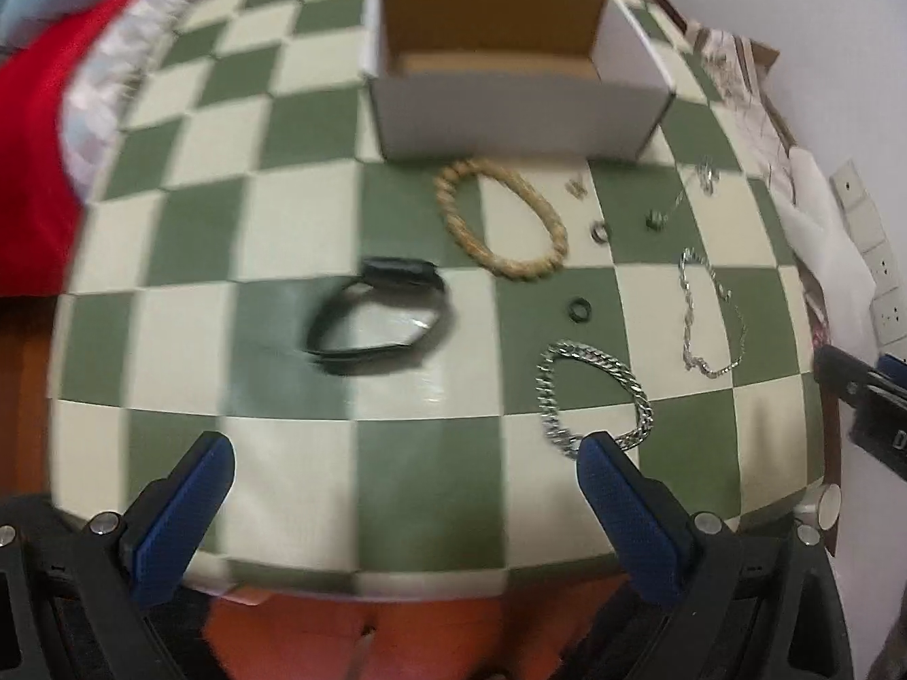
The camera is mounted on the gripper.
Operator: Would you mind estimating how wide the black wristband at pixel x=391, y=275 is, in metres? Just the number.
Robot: 0.050
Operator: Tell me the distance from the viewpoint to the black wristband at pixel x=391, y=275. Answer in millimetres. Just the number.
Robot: 202
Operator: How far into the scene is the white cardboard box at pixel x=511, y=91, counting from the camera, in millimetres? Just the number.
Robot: 198
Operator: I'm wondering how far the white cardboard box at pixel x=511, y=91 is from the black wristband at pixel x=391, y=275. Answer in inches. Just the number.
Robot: 4.7
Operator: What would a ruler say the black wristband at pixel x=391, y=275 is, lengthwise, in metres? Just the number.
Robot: 0.073
